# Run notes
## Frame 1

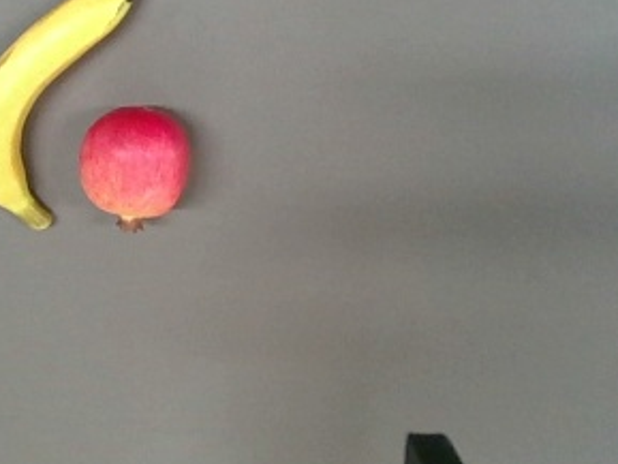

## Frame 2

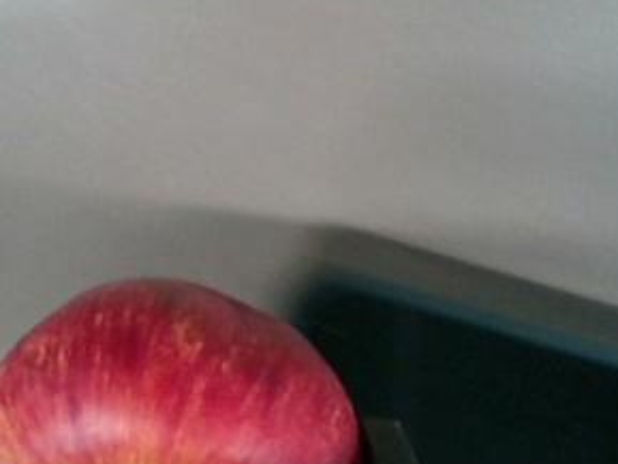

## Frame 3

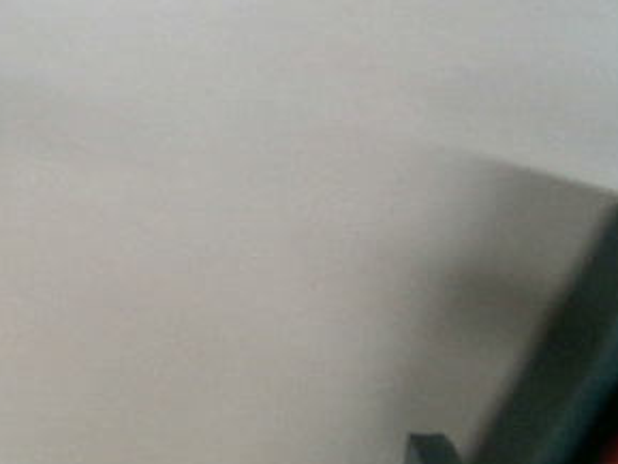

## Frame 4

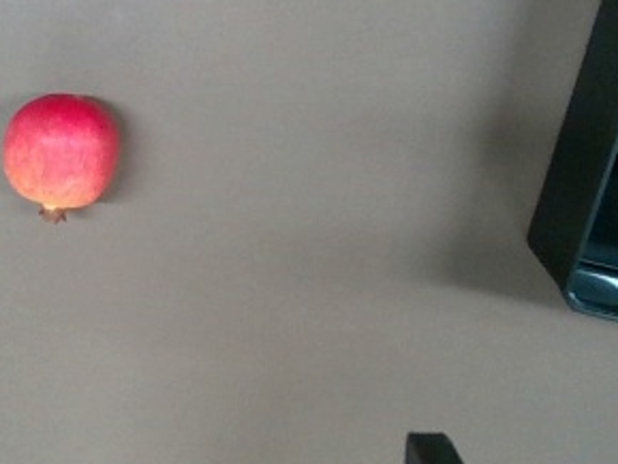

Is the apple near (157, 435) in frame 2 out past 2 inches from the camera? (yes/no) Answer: yes
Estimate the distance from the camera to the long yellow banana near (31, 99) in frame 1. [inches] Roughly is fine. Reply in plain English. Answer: The long yellow banana near (31, 99) in frame 1 sits about 22 inches away.
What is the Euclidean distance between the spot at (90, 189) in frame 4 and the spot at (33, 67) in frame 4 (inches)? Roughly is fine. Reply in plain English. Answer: About 4 inches.
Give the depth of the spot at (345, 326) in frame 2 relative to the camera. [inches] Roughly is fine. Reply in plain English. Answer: Maybe 13 inches.
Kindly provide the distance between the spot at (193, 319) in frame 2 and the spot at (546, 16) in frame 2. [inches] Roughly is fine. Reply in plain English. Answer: approx 8 inches
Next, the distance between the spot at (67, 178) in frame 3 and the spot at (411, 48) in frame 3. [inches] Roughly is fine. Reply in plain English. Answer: Somewhere around 8 inches.
